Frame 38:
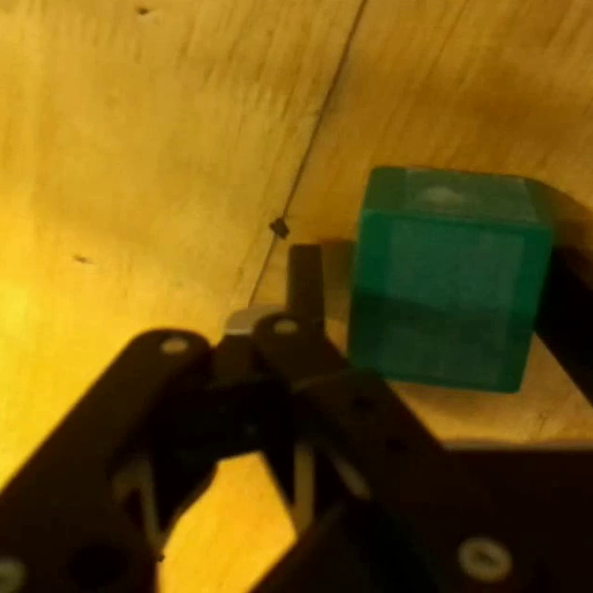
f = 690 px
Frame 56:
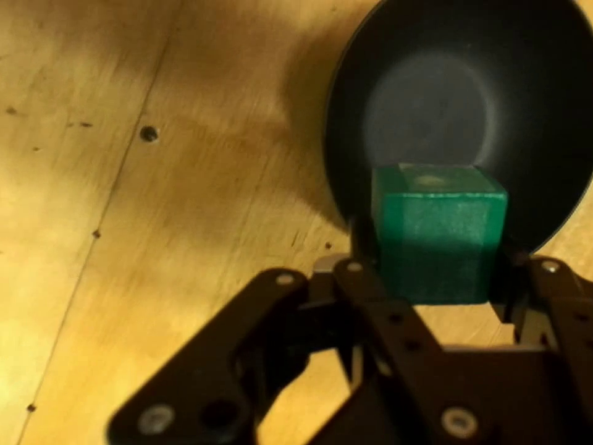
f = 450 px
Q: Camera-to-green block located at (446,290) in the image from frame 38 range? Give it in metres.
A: 0.142 m
